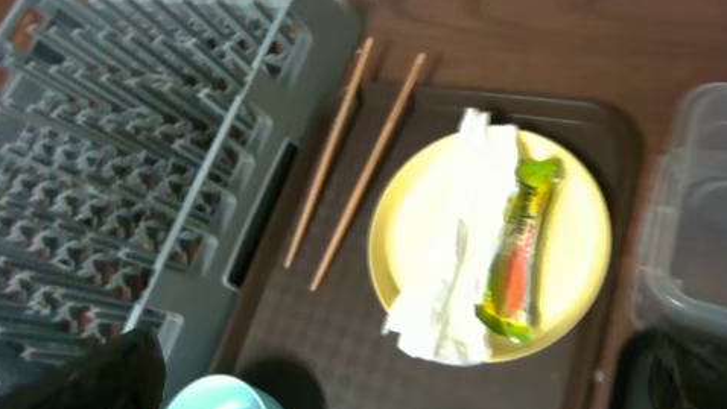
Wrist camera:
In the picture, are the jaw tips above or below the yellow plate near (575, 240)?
Below.
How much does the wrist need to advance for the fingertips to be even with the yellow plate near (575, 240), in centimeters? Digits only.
23.8
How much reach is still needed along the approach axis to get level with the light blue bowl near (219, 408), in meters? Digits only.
0.224
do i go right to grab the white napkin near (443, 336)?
Yes.
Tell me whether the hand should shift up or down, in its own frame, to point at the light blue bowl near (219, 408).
down
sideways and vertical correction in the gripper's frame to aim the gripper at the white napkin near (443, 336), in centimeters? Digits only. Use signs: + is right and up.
(+3.0, -17.5)
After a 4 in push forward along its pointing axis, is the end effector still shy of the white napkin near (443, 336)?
Yes.
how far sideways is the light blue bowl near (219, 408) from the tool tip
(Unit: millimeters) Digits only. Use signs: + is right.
-151
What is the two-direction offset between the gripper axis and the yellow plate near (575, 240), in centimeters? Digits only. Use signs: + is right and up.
(+12.5, -10.8)
